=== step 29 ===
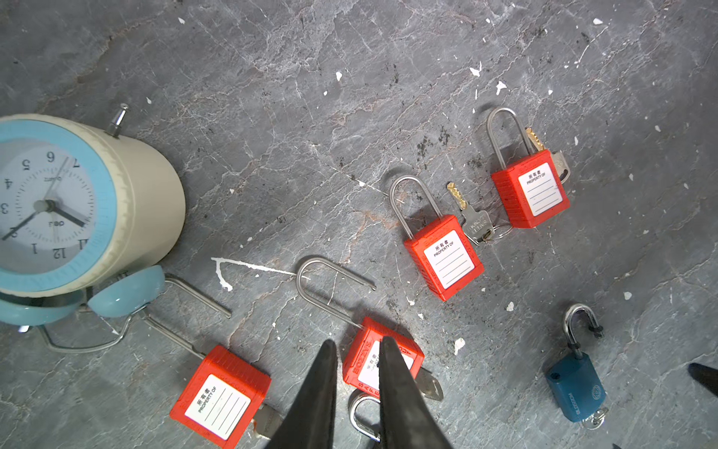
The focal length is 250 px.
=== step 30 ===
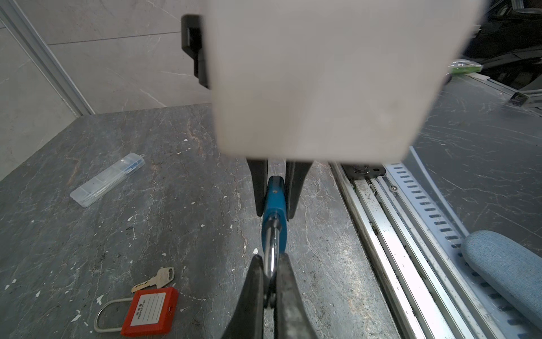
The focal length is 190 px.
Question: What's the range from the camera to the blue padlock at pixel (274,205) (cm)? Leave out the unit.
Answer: 10.7

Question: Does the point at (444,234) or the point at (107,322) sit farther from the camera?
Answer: point at (444,234)

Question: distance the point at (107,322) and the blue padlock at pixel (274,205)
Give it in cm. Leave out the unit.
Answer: 27.5

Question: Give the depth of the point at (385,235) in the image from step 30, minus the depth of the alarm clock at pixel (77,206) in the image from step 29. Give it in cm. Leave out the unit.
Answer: 15.2

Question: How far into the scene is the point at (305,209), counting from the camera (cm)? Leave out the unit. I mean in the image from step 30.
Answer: 31.4

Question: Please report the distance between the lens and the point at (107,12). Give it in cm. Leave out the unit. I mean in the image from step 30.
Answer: 50.2

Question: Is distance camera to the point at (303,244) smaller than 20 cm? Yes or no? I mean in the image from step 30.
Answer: No.

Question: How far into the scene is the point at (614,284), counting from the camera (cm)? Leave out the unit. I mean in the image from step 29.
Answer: 21.8

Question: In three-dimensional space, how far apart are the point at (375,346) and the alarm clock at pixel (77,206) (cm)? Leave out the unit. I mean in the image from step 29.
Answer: 17.9

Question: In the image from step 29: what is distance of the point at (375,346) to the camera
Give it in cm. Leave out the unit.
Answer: 17.0

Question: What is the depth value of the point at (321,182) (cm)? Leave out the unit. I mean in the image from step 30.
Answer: 35.2

